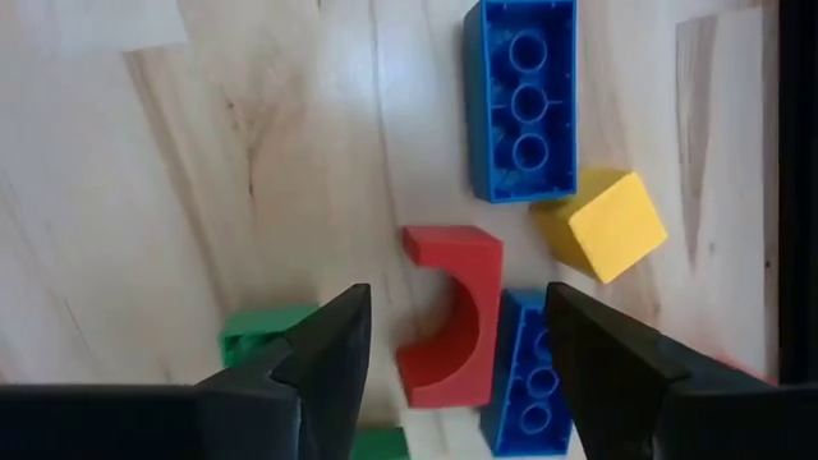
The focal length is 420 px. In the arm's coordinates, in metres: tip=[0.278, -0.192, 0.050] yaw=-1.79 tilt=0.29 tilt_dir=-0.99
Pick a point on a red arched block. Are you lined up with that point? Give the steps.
Red arched block: at (447, 363)
Where the gripper would land: (414, 259)
Offset right in the image ~ 0.008 m
Offset up in the image ~ -0.035 m
Image right, in the arm's axes = (cos(yaw), sin(yaw)) = (cos(-1.79), sin(-1.79)) = (-0.217, -0.976)
Image up, in the arm's axes = (-sin(yaw), cos(yaw)) = (0.976, -0.217)
Move = offset right * image right + offset up * image up = 0.008 * (-0.217, -0.976) + (-0.035) * (0.976, -0.217) = (-0.036, 0.000) m
Target = tip + move = (0.278, -0.192) + (-0.036, 0.000) = (0.242, -0.192) m
Distance to move = sqrt((-0.036)**2 + 0.000**2) = 0.036 m
Lined up (within 0.02 m)? 0.036 >= 0.02, so no
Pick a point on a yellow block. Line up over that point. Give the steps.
Yellow block: at (601, 225)
Where the gripper would land: (414, 259)
Offset right in the image ~ 0.058 m
Offset up in the image ~ 0.016 m
Image right, in the arm's axes = (cos(yaw), sin(yaw)) = (cos(-1.79), sin(-1.79)) = (-0.217, -0.976)
Image up, in the arm's axes = (-sin(yaw), cos(yaw)) = (0.976, -0.217)
Move = offset right * image right + offset up * image up = 0.058 * (-0.217, -0.976) + 0.016 * (0.976, -0.217) = (0.003, -0.060) m
Target = tip + move = (0.278, -0.192) + (0.003, -0.060) = (0.281, -0.252) m
Distance to move = sqrt(0.003**2 + (-0.060)**2) = 0.060 m
Lined up before moving (within 0.02 m)? 0.060 >= 0.02, so no
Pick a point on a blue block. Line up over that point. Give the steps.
Blue block: at (518, 31)
Where the gripper would land: (414, 259)
Offset right in the image ~ 0.030 m
Offset up in the image ~ 0.078 m
Image right, in the arm's axes = (cos(yaw), sin(yaw)) = (cos(-1.79), sin(-1.79)) = (-0.217, -0.976)
Image up, in the arm's axes = (-sin(yaw), cos(yaw)) = (0.976, -0.217)
Move = offset right * image right + offset up * image up = 0.030 * (-0.217, -0.976) + 0.078 * (0.976, -0.217) = (0.070, -0.046) m
Target = tip + move = (0.278, -0.192) + (0.070, -0.046) = (0.348, -0.238) m
Distance to move = sqrt(0.070**2 + (-0.046)**2) = 0.084 m
Lined up before moving (within 0.02 m)? 0.084 >= 0.02, so no
